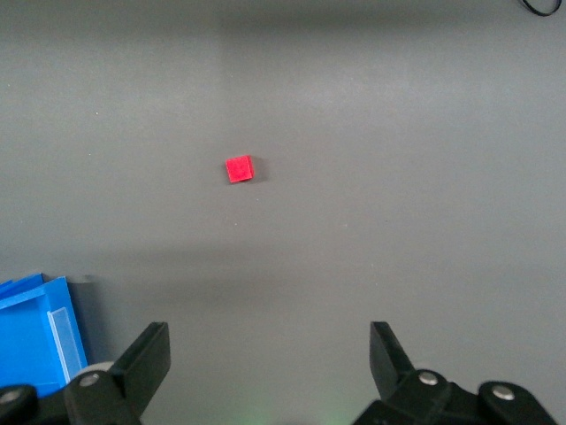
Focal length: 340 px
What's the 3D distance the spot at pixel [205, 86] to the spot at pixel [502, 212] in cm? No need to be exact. I get 55 centimeters.
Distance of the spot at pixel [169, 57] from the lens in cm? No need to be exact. The spot at pixel [169, 57] sits about 55 centimeters away.
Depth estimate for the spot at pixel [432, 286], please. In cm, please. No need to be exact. 61 centimeters.
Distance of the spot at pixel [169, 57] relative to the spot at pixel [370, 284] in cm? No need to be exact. Just about 51 centimeters.
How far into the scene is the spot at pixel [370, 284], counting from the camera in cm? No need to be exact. That's 61 centimeters.
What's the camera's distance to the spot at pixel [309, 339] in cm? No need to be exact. Somewhere near 64 centimeters.
